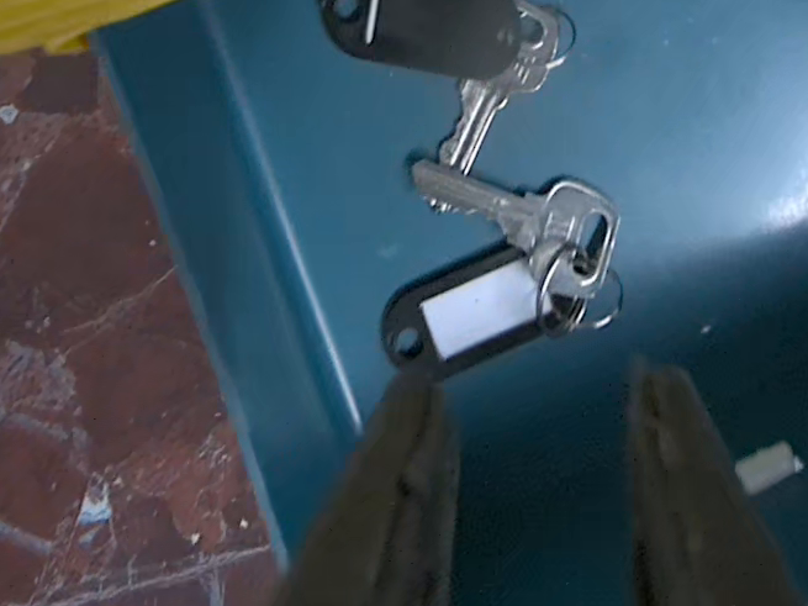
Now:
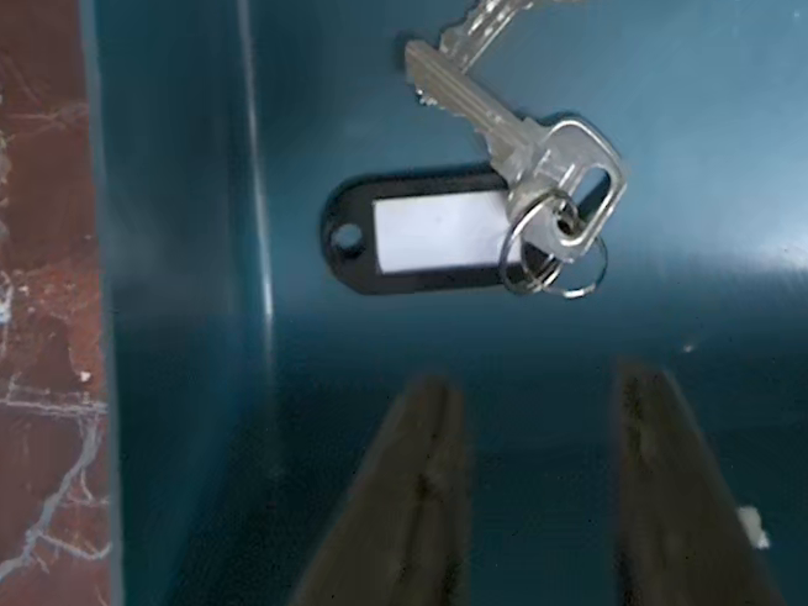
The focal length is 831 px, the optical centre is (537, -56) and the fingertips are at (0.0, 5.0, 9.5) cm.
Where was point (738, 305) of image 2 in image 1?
[734, 282]
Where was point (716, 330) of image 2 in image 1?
[723, 306]
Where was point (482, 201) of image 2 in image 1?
[508, 272]
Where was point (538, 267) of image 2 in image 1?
[568, 309]
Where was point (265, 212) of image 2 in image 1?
[333, 342]
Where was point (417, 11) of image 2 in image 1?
[415, 137]
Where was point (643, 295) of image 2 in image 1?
[657, 301]
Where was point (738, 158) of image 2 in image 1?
[701, 166]
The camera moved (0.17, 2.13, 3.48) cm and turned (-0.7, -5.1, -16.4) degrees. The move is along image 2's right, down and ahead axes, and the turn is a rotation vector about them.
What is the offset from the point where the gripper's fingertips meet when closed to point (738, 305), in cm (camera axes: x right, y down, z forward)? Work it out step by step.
Same point in image 1: (734, 282)
Lens distortion: small, but non-square pixels can throw off triangulation
Depth by eye ≈ 17.6 cm
Right of the camera ≈ 4.3 cm
Down from the camera ≈ 7.2 cm
Offset = (right, down, depth) - fingertips = (4.3, 7.2, 17.6) - (0.0, 5.0, 9.5) = (4.3, 2.2, 8.1) cm
Between the fingers? no
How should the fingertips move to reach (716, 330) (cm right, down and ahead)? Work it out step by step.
Same point in image 1: (723, 306)
Lens distortion: small, but non-square pixels can throw off triangulation
Depth by eye ≈ 17.6 cm
Right of the camera ≈ 3.8 cm
Down from the camera ≈ 7.6 cm
Offset = (right, down, depth) - fingertips = (3.8, 7.6, 17.6) - (0.0, 5.0, 9.5) = (3.8, 2.6, 8.1) cm
Between the fingers? no
